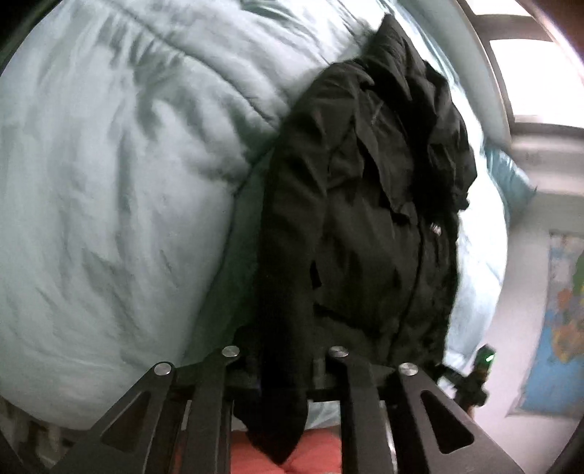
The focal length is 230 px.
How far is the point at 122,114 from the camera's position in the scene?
84mm

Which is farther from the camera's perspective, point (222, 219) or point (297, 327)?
point (222, 219)

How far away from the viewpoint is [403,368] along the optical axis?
6.5cm

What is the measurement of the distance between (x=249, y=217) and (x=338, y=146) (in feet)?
0.282

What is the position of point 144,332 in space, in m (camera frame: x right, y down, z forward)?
(-0.074, 0.043, 0.093)

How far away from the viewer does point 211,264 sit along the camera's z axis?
11.8 cm

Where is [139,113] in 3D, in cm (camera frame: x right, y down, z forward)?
(-8.4, -7.7, 9.0)

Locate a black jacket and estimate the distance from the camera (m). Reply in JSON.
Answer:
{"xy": [372, 204], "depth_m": 0.194}

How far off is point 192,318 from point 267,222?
2.56 inches

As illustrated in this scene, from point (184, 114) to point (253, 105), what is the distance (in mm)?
50

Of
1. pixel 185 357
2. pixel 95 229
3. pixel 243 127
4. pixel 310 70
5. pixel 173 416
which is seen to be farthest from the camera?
pixel 310 70

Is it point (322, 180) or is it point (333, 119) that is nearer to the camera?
point (322, 180)

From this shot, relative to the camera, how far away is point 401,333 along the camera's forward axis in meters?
0.242

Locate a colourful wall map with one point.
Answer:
[562, 321]

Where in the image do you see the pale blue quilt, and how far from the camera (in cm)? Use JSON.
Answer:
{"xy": [110, 182], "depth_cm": 8.5}

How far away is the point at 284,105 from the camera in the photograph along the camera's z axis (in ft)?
0.481

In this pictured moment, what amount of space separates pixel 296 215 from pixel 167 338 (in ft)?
0.304

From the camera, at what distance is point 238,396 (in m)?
0.064

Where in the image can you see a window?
[529,69]

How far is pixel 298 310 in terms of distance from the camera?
0.093m

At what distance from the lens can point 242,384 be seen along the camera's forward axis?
66 mm
